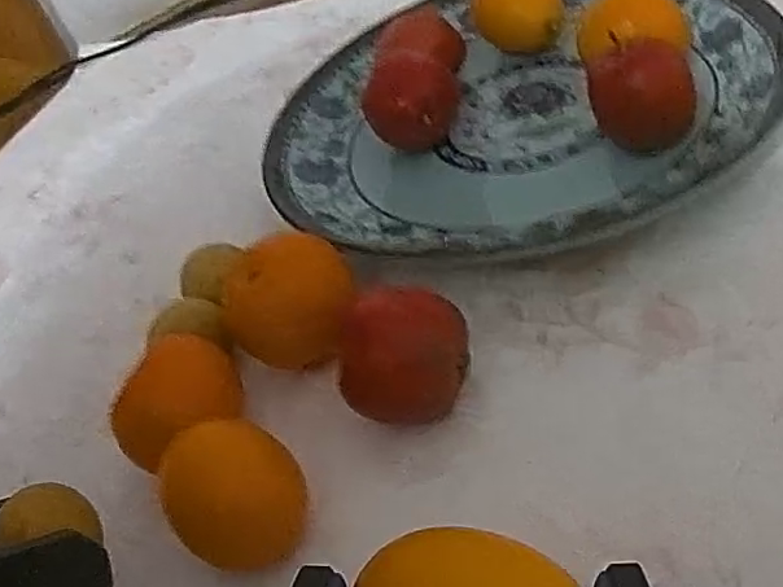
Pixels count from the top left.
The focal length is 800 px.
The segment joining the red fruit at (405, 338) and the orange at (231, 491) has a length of 5 cm.
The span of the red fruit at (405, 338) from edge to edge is 3 cm.
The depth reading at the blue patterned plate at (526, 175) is 23 cm.
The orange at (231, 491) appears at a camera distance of 16 cm.
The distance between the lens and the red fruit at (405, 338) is 17 cm.
